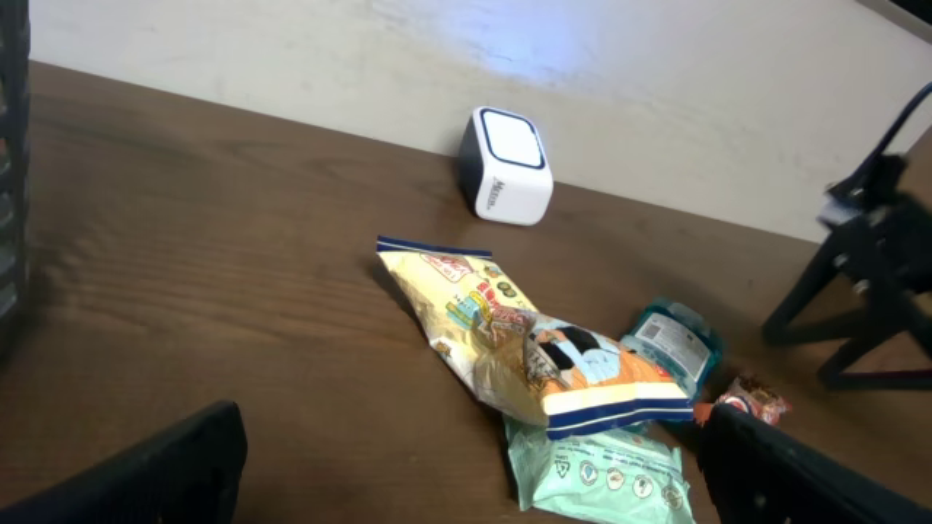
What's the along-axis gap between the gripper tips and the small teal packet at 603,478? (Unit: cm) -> 11 cm.
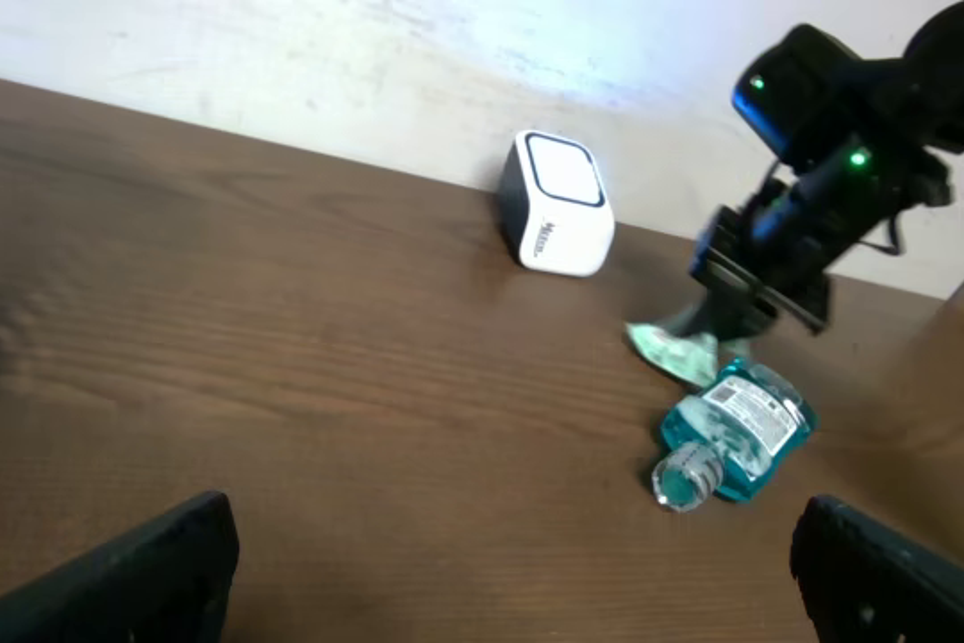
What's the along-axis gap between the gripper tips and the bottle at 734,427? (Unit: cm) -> 23 cm.
